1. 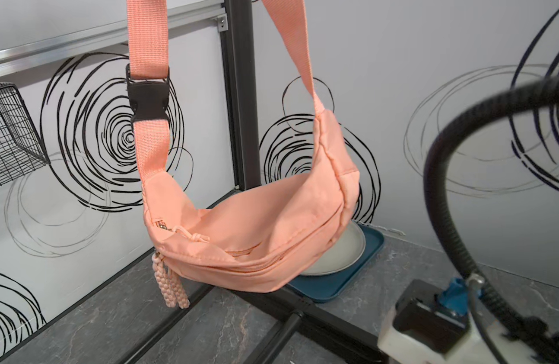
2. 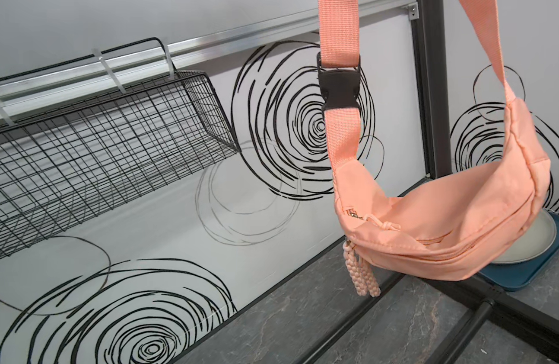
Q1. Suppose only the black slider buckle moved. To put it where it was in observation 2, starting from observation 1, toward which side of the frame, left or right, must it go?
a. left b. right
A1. b.

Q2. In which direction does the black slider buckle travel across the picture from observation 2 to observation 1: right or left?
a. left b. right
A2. a.

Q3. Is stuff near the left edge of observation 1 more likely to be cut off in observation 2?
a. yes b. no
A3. b.

